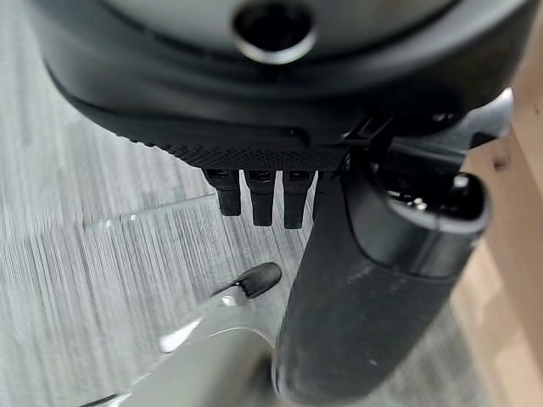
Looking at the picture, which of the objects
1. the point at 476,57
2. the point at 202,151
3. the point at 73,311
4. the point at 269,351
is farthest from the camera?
the point at 73,311

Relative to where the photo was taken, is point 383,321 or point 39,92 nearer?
point 383,321

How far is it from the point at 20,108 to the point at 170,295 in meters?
0.608

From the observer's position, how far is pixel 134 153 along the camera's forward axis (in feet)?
2.104

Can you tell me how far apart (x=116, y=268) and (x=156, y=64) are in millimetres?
672

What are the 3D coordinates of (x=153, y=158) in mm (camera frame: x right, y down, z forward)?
(-325, -139, 644)

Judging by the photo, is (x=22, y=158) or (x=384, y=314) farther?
(x=22, y=158)

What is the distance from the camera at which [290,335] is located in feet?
0.268

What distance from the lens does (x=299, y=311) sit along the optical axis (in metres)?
0.076

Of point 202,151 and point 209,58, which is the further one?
point 202,151

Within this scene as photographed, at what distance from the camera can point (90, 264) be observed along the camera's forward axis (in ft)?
1.925

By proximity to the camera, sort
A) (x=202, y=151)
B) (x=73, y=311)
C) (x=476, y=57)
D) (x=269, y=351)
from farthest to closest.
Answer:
(x=73, y=311)
(x=269, y=351)
(x=202, y=151)
(x=476, y=57)

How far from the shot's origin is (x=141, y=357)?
56.4 centimetres

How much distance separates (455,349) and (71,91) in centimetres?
81.9

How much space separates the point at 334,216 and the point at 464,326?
77.6 cm

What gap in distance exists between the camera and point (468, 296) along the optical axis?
0.609 m

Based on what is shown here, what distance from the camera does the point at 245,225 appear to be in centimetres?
63.5

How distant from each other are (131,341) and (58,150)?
489 millimetres

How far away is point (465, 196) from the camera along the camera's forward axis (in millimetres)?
55

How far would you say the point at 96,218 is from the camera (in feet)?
1.989

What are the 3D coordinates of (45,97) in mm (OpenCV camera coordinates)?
(-607, -295, 647)

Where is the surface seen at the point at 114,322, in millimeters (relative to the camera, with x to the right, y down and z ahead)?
(-377, 242, 570)

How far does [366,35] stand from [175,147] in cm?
5.4
